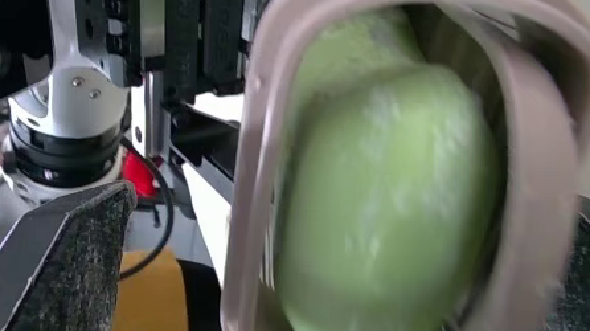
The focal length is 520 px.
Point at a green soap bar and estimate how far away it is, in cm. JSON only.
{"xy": [390, 196], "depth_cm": 6.1}
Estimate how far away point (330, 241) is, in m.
0.064
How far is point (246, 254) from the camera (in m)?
0.071
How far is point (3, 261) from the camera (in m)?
0.066
